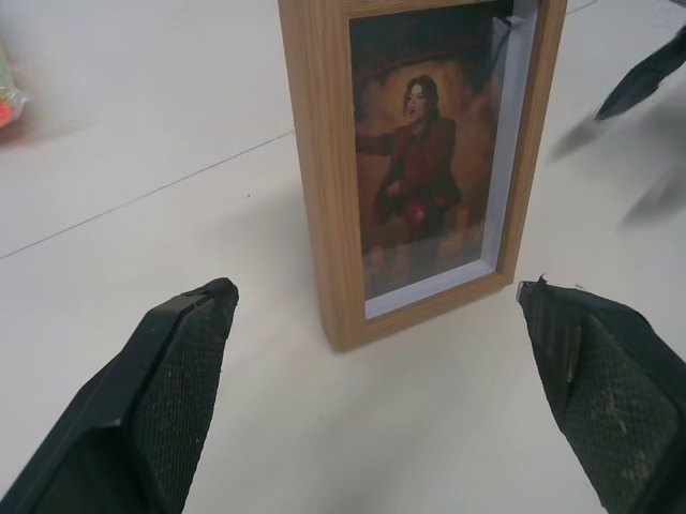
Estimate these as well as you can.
Q1. What depth would a depth sensor at the camera report for the point at x=183, y=422?
1) 7.2 centimetres 2) 4.9 centimetres 3) 10.5 centimetres
A1. 1) 7.2 centimetres

Q2. What's the depth of the point at x=229, y=155 in this frame?
1) 13.5 centimetres 2) 9.1 centimetres 3) 19.9 centimetres 4) 29.5 centimetres
A2. 4) 29.5 centimetres

Q3. Could you work out the distance between the point at x=540, y=90 and the point at x=176, y=394?
1) 9.7 centimetres 2) 18.3 centimetres
A3. 2) 18.3 centimetres

Q4. Which of these two is further from the camera: the point at x=176, y=394, the point at x=540, y=90?
1) the point at x=176, y=394 2) the point at x=540, y=90
A4. 2) the point at x=540, y=90

Q5. Work out how far the point at x=64, y=139 is from the point at x=405, y=198.
1) 9.5 centimetres 2) 15.8 centimetres 3) 43.7 centimetres 4) 26.3 centimetres
A5. 4) 26.3 centimetres

Q6. Compute the norm of the vector from the point at x=327, y=271 to the point at x=183, y=422.
1) 11.5 centimetres 2) 5.8 centimetres
A6. 1) 11.5 centimetres

